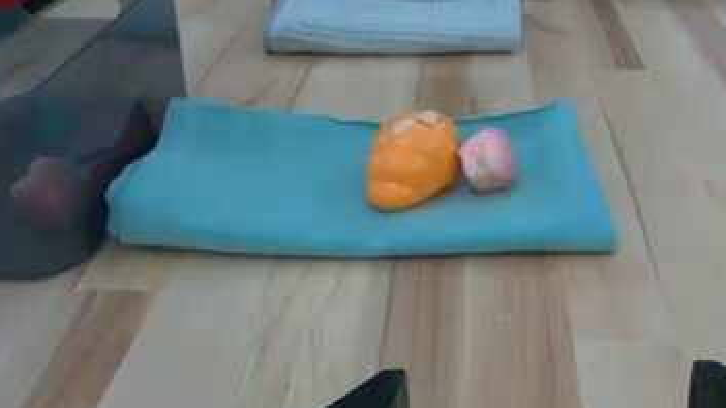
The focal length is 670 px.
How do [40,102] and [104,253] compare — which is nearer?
[40,102]

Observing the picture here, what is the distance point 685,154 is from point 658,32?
8.44 inches

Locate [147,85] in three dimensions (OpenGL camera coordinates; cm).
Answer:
(-11.2, 6.1, -39.2)

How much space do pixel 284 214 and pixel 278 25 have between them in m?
0.245

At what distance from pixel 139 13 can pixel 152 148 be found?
68mm

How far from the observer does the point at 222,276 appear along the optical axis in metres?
0.314

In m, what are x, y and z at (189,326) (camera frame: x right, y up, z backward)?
(-0.070, -0.051, -0.288)

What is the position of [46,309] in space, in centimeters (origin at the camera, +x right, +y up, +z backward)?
(-13.1, -4.6, -30.5)

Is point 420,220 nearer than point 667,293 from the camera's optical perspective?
No

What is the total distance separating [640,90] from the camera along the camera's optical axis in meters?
0.459

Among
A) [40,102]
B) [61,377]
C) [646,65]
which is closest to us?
[61,377]

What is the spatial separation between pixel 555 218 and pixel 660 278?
0.057 meters

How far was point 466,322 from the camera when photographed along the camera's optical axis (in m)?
0.276

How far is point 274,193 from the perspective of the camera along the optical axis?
34.6 centimetres

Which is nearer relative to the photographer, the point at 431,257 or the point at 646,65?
the point at 431,257

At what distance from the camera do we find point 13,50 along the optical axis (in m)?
0.467

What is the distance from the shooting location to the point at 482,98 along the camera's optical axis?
45.6 centimetres

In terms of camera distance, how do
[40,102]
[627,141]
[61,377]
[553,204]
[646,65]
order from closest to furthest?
1. [61,377]
2. [40,102]
3. [553,204]
4. [627,141]
5. [646,65]

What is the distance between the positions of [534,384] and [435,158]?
13.0 centimetres

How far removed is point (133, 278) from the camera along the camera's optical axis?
1.043 ft

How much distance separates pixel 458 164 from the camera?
1.140ft

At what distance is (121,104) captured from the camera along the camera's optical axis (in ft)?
1.181

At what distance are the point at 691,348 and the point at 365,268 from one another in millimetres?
148
